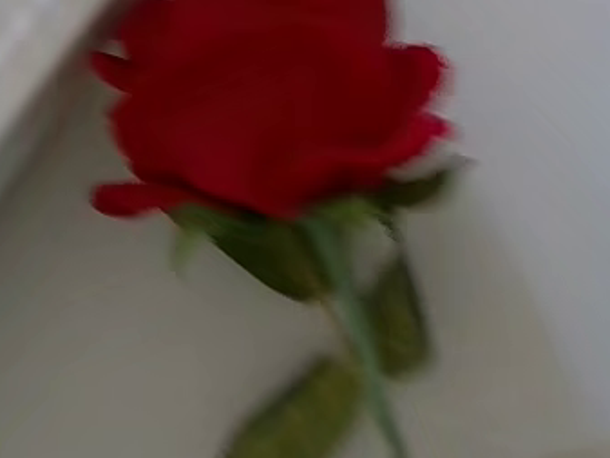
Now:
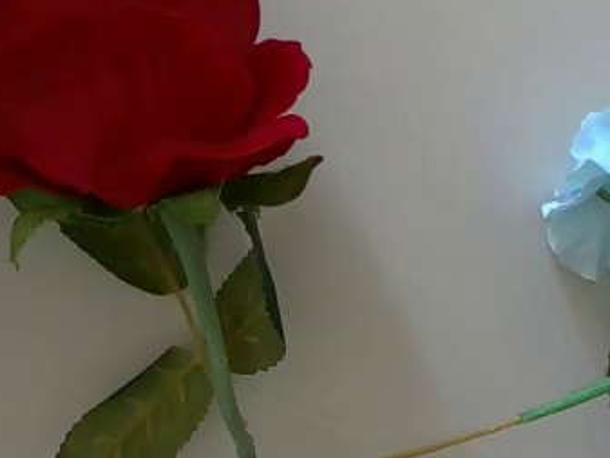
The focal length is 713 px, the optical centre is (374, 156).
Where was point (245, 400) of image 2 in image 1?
[393, 407]
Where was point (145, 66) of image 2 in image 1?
[299, 78]
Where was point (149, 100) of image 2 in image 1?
[303, 112]
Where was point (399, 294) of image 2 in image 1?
[544, 297]
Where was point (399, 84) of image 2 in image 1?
[535, 82]
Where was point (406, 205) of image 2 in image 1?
[547, 206]
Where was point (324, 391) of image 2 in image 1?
[472, 398]
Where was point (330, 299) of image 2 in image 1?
[474, 304]
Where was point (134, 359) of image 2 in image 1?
[286, 366]
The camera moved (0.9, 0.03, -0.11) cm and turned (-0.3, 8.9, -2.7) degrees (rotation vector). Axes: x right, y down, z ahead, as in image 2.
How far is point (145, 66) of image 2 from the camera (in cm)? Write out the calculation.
Same point in image 1: (299, 78)
Lens distortion: small
With the camera's turn undone = (299, 78) rotated by (0.3, -8.9, 2.7) degrees = (188, 66)
Disparity in x = 188 - 145 = 43 px
Pixels from centre = 188 - 374 = -186 px
Depth = (focal length * move right - pixels from centre * move ahead) / disparity = (713 * 0.9 - (-186) * (-0.11)) / 43 = (641.7 - 20.46) / 43 = 621.24 / 43 = 14.4 cm
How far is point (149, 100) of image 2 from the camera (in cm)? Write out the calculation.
Same point in image 1: (303, 112)
Lens distortion: small
With the camera's turn undone = (303, 112) rotated by (0.3, -8.9, 2.7) degrees = (191, 101)
Disparity in x = 191 - 149 = 42 px
Pixels from centre = 191 - 374 = -183 px
Depth = (focal length * move right - pixels from centre * move ahead) / disparity = (713 * 0.9 - (-183) * (-0.11)) / 42 = (641.7 - 20.13) / 42 = 621.57 / 42 = 14.8 cm
